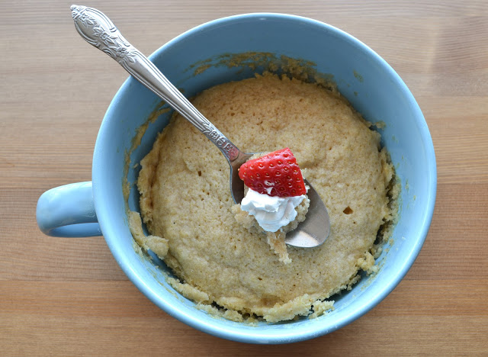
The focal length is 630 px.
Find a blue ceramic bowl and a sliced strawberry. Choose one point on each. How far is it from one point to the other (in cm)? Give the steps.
Blue ceramic bowl: at (351, 84), depth: about 24.5 cm
Sliced strawberry: at (274, 175), depth: about 22.3 cm
Offset in the image plane: about 4.7 cm
Depth offset = 24.5 - 22.3 = 2.2 cm
Total distance = sqrt(offset in the image plane^2 + depth offset^2) = sqrt(4.7^2 + 2.2^2) = 5.2 cm
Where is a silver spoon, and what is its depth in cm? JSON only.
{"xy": [181, 104], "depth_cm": 22.8}
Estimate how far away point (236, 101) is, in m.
0.253
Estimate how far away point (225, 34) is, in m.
0.231
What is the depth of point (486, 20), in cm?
26.8
